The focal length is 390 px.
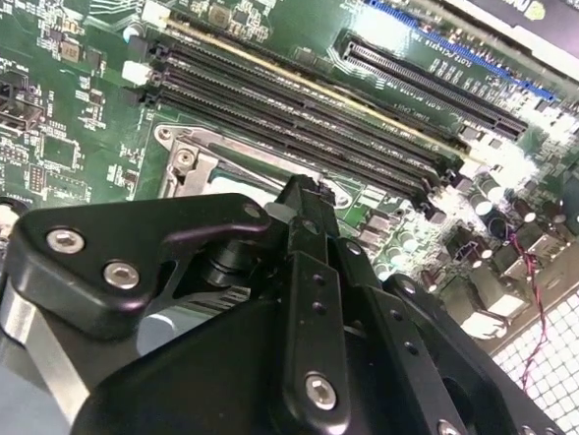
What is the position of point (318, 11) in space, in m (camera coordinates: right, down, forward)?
(0.011, -0.080, 0.152)

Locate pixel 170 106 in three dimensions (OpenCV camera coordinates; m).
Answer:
(-0.052, -0.048, 0.169)

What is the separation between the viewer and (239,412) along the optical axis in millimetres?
60

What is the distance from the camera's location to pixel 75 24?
0.152 meters

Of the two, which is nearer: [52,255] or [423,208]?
[52,255]

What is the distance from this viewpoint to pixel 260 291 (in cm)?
10.7

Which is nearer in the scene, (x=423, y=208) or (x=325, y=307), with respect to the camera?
(x=325, y=307)

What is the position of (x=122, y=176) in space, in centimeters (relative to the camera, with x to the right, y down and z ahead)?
(-8.4, -2.0, 19.4)

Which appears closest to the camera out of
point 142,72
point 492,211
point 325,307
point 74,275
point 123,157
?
point 74,275

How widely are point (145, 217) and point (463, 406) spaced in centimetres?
8.6

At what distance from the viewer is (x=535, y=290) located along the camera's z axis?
19.1 centimetres

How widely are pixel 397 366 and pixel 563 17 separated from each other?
0.293ft

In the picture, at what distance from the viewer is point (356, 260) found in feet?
0.390

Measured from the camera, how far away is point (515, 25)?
93 millimetres

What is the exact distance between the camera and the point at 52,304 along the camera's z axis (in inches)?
2.57

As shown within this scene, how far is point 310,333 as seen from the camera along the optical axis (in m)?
0.074

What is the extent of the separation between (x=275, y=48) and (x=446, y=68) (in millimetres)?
73

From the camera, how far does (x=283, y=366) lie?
0.065 m

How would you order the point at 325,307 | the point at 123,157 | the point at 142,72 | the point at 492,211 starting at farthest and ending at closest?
1. the point at 492,211
2. the point at 123,157
3. the point at 142,72
4. the point at 325,307

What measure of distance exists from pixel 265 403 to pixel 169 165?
0.470ft

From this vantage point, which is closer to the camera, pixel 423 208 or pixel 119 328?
pixel 119 328

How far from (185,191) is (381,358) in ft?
0.451
